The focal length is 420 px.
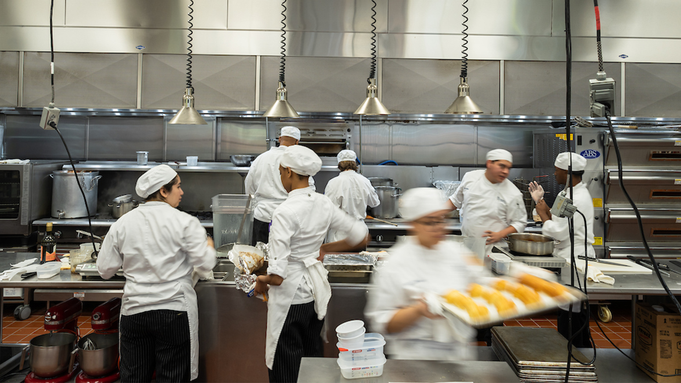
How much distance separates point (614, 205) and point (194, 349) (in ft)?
14.1

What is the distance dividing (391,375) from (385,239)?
10.1 ft

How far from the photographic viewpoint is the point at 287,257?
2201mm

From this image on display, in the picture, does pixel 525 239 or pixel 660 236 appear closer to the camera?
pixel 525 239

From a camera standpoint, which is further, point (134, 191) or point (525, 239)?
point (134, 191)

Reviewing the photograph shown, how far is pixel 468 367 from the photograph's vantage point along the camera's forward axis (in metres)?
1.68

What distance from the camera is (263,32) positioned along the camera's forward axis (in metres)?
5.01

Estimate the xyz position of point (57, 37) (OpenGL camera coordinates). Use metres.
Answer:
(-3.28, 1.79, -4.92)

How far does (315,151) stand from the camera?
5.23 metres

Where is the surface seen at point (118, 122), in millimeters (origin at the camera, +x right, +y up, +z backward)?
(-2855, 889, -5477)

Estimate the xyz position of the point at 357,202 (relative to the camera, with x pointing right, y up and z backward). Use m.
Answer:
(0.18, -0.12, -4.50)

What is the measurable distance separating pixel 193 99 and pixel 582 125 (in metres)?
3.91

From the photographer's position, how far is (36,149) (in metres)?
5.42

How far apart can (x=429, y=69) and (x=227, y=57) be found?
2.37 m

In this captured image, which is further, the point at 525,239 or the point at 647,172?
the point at 647,172

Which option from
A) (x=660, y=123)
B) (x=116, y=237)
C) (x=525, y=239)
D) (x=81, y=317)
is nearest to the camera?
(x=116, y=237)

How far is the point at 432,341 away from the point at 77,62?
203 inches

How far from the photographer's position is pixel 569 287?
5.72 feet

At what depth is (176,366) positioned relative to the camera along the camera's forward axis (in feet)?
7.86

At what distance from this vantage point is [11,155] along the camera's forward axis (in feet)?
17.8

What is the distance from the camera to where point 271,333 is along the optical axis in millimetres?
2271

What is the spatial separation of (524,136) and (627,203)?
1547mm

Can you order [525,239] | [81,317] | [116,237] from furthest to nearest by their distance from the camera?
[81,317]
[525,239]
[116,237]
